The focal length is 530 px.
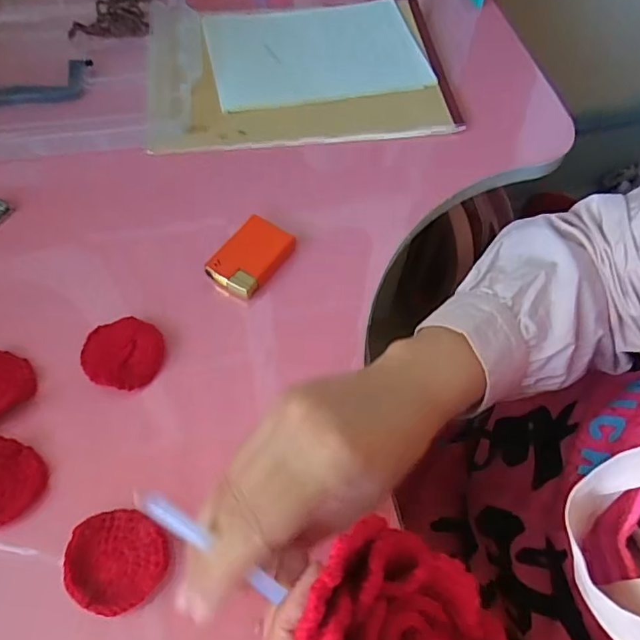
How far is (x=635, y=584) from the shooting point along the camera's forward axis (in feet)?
0.633

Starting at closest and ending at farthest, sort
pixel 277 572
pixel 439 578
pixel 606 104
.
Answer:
pixel 439 578, pixel 277 572, pixel 606 104

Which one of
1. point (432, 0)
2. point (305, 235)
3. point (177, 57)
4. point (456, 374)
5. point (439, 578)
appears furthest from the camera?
point (305, 235)

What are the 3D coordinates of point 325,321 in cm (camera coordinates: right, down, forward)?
(1.0, 0.4, 94.6)

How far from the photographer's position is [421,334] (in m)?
0.297

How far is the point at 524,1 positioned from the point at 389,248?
1.412 feet

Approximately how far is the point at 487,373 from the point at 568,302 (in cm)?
7.0

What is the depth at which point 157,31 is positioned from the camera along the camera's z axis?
48.8 cm

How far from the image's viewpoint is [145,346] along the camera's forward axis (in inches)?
12.89

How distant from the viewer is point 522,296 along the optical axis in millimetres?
304

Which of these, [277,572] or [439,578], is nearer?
[439,578]

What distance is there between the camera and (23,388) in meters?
0.312

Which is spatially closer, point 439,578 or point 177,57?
point 439,578

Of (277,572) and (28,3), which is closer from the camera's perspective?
(277,572)

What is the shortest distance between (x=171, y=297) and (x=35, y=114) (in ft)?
1.591

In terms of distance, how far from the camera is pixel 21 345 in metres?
0.820

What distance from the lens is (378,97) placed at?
462 mm

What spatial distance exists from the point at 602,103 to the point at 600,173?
0.190m

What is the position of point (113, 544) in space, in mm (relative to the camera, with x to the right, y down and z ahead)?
(-107, 117, 270)

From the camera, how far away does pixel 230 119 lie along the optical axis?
1.474 ft

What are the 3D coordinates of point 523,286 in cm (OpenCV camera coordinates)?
(11.7, -1.9, 30.5)

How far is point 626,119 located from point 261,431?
1.240m
